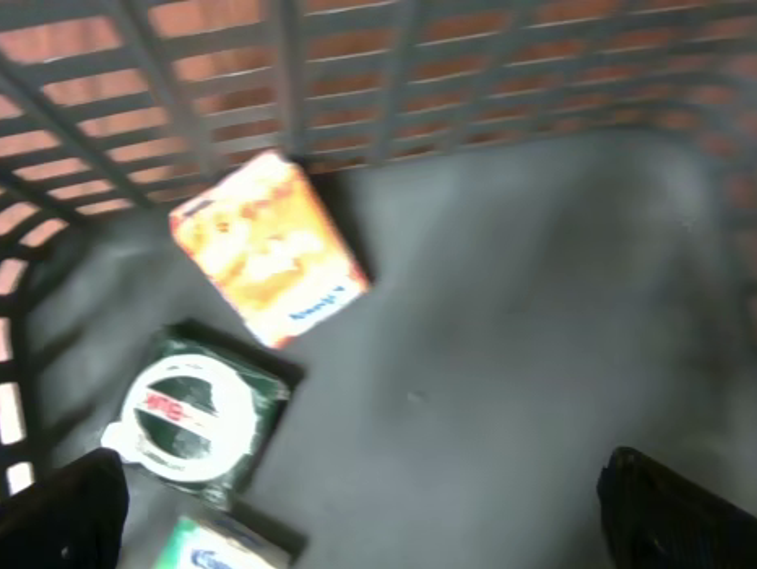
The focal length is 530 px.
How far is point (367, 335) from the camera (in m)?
0.266
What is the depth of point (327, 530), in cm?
25.7
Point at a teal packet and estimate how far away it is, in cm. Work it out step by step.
Location: (202, 403)
Endpoints: (132, 383), (259, 449)
Size in pixels = sqrt((259 - 132)^2 + (449 - 383)^2) = 143 px
Physical size ≈ 6.3 cm
Depth = focal length * physical size / size in pixels = 530 * 6.3 / 143 = 23.3 cm
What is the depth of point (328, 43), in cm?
15.3
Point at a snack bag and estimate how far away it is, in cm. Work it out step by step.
Location: (252, 228)
Endpoints: (223, 181), (314, 324)
Size in pixels = sqrt((314 - 223)^2 + (324 - 181)^2) = 169 px
Physical size ≈ 7.4 cm
Depth = focal length * physical size / size in pixels = 530 * 7.4 / 169 = 23.2 cm
